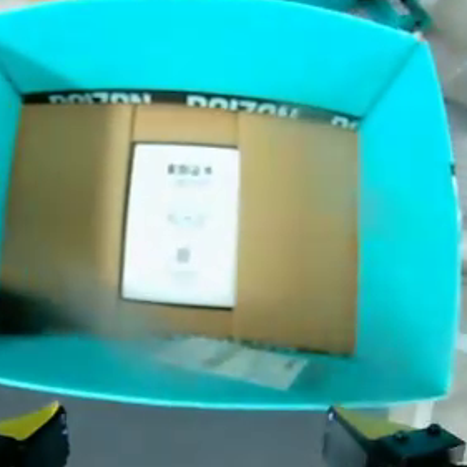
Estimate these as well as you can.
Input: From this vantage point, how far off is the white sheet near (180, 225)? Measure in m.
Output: 0.344
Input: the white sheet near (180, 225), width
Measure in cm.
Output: 11.1
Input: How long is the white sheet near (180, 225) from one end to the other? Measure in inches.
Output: 6.4
